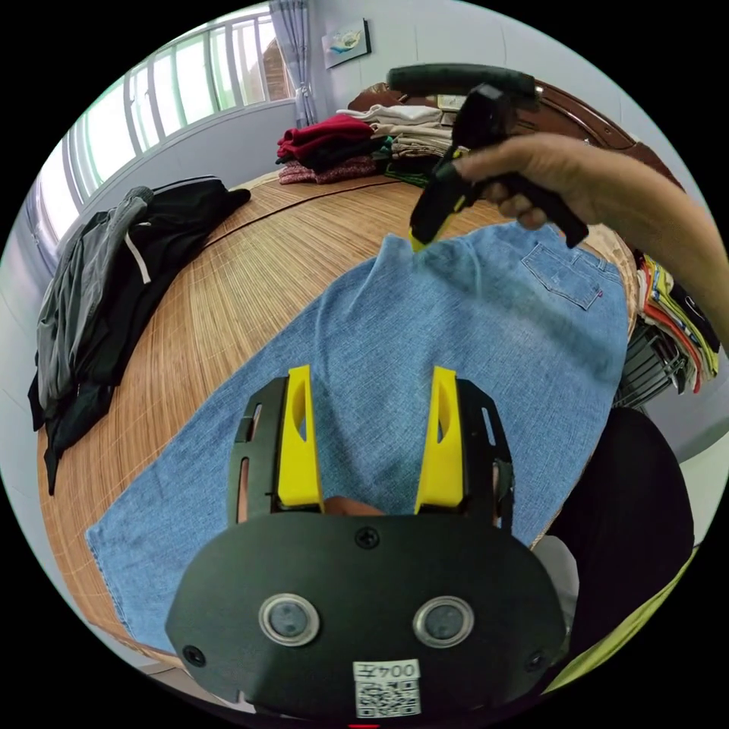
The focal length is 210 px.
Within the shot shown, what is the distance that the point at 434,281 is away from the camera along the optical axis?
0.362 metres

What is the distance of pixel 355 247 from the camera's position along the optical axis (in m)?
0.485

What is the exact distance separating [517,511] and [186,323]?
28.03 inches

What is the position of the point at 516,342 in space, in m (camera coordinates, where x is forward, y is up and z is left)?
(0.293, 0.046, -0.240)

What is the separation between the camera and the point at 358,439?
245mm

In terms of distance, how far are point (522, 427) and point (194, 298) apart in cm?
75.9

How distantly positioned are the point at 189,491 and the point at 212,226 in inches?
41.45

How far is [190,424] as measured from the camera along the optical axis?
25.2 cm

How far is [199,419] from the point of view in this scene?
0.835ft

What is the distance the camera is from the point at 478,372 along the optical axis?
274mm

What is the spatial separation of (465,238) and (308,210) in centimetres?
59.3

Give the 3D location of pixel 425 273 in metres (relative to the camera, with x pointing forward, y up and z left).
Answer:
(0.370, 0.183, -0.111)

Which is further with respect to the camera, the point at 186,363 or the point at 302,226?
the point at 302,226

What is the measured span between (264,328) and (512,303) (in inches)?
18.20

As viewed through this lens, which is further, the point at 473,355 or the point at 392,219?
the point at 392,219

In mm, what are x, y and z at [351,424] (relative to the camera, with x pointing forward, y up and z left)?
(254, -63, 19)

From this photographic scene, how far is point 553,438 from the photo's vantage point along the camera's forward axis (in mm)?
215

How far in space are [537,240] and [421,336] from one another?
0.552m

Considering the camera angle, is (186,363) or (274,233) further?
(274,233)

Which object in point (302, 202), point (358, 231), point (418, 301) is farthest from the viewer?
point (302, 202)

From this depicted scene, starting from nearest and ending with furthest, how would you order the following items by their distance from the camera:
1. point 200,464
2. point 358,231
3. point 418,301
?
point 200,464
point 418,301
point 358,231

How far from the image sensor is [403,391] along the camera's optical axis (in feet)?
0.886

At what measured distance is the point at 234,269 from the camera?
49.1 cm
